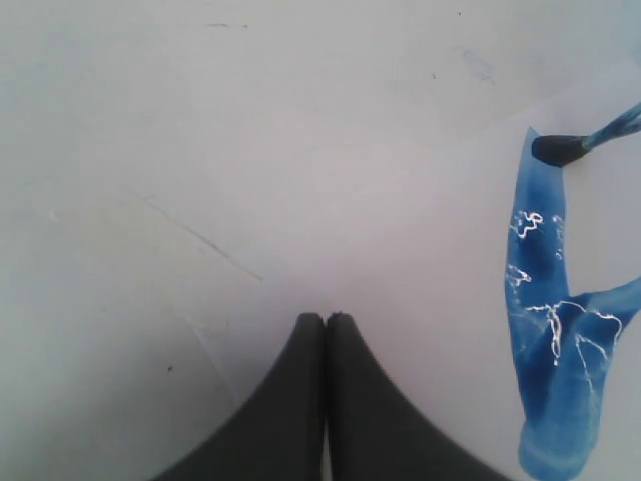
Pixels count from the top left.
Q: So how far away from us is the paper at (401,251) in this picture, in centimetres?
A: 16 cm.
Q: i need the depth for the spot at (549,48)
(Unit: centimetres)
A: The depth is 25 cm.
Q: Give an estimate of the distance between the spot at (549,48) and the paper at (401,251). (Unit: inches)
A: The distance is about 6 in.
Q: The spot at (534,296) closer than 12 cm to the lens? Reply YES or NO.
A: NO
